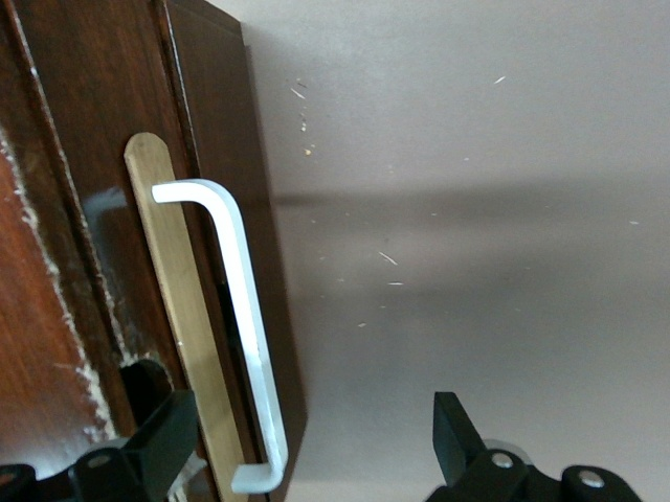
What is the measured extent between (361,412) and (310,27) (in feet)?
1.064

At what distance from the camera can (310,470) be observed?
41.2cm

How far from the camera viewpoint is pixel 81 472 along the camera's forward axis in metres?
0.102

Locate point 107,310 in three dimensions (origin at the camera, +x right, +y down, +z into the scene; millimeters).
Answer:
(-79, 19, 139)

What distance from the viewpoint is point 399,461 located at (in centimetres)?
39.4

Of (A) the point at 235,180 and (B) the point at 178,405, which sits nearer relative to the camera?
(B) the point at 178,405

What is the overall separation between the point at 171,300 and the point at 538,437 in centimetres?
35.2

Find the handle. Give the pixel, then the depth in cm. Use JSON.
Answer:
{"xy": [243, 335], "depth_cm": 17.9}

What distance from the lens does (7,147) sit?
0.369 ft

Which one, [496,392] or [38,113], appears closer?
[38,113]

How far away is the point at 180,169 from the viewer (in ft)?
0.626

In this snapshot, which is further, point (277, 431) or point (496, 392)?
point (496, 392)

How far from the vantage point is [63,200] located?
0.125 meters

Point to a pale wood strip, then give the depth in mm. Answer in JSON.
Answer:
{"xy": [173, 303], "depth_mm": 169}

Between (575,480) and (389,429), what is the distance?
30.8 cm

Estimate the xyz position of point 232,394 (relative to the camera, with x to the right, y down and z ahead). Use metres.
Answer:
(-0.056, 0.074, 0.214)

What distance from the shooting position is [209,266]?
20.0 cm

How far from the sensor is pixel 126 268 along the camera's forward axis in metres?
0.147

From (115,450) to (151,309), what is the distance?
58mm
